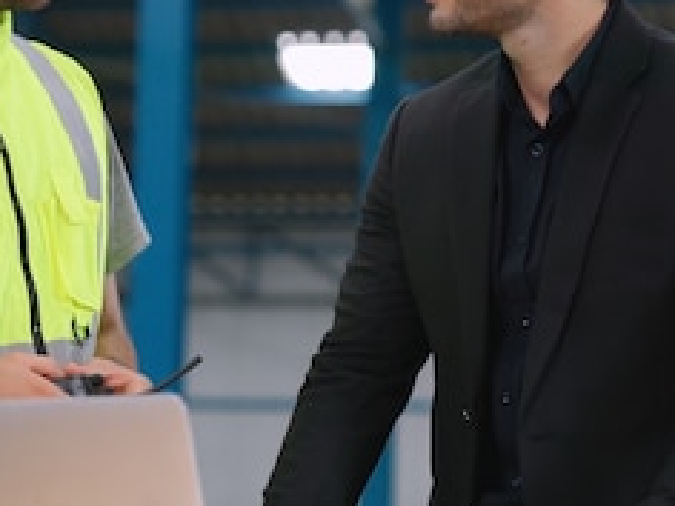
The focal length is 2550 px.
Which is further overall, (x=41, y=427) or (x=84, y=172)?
(x=84, y=172)

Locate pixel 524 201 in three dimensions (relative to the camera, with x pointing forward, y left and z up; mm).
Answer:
(4071, -298, 82)

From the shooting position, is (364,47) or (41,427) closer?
(41,427)

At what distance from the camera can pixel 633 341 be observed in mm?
3899

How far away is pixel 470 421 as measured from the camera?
398cm

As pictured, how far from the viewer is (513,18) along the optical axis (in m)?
4.09

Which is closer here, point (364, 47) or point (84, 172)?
point (84, 172)

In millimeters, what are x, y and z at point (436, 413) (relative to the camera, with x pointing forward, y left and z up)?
(4111, -159, -258)

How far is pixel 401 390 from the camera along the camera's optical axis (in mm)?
4332

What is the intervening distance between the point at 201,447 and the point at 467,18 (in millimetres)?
26310

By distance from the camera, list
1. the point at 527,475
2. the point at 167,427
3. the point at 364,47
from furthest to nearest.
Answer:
the point at 364,47 > the point at 527,475 > the point at 167,427

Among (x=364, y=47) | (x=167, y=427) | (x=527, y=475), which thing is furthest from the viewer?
(x=364, y=47)

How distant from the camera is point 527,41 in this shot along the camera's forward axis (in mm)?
4102

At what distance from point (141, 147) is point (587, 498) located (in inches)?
355

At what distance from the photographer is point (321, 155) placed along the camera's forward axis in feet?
93.3

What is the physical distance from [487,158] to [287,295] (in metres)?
26.2

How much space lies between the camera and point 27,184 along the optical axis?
13.9 ft

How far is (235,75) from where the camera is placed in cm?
2595

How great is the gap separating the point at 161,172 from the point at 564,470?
8.94 metres

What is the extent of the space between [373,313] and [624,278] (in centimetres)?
55

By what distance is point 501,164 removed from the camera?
4113 millimetres

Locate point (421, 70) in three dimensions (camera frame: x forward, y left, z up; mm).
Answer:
(25712, -849, 1844)

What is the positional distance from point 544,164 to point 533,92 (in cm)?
13
